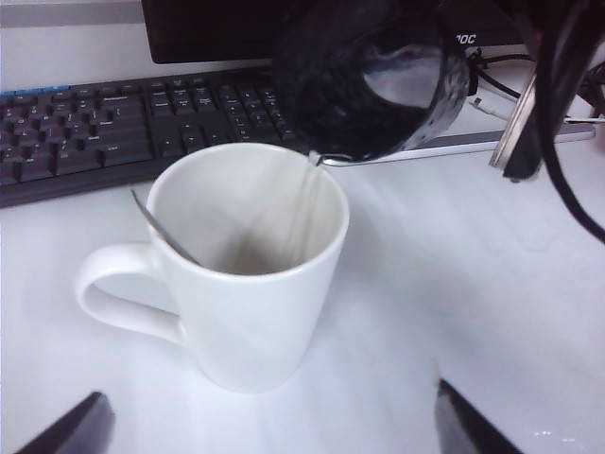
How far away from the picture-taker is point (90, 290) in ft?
0.64

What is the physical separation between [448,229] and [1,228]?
1.122 feet

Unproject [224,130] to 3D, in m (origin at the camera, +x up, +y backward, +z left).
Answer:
(0.084, -0.371, 0.074)

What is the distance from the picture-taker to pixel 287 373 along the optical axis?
250 millimetres

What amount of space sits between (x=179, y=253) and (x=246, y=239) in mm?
87

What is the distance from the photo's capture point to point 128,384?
0.25 metres

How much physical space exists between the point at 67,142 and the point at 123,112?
5.5cm

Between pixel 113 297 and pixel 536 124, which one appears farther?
pixel 113 297

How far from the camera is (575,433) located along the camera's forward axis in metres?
0.25

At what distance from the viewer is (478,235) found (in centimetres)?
35.6

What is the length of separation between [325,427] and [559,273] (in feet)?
0.73

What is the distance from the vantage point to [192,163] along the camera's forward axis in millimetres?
199

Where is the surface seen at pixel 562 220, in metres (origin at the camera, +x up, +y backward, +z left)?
(0.006, -0.379, -0.221)

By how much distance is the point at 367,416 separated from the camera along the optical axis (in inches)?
9.79

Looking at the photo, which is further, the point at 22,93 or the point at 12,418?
the point at 22,93

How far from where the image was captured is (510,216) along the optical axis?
1.234 feet

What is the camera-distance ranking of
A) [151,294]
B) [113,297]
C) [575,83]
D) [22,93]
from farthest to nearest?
[22,93], [151,294], [113,297], [575,83]

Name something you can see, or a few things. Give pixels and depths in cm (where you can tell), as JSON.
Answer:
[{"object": "keyboard", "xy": [95, 124], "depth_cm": 36.3}, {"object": "tipped black cup", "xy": [364, 79]}, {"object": "white cup", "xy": [248, 274]}]
